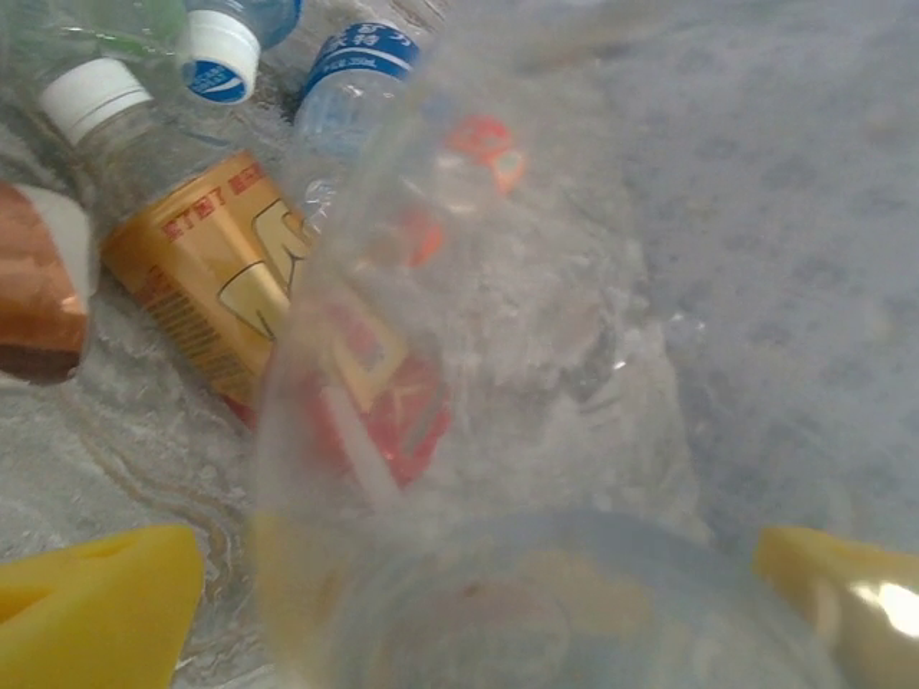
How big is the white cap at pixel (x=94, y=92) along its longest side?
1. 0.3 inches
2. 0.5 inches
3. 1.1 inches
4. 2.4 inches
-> 3
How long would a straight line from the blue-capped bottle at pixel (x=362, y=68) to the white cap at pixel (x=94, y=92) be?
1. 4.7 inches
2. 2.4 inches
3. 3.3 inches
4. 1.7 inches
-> 1
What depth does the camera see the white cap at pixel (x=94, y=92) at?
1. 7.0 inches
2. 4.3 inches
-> 1
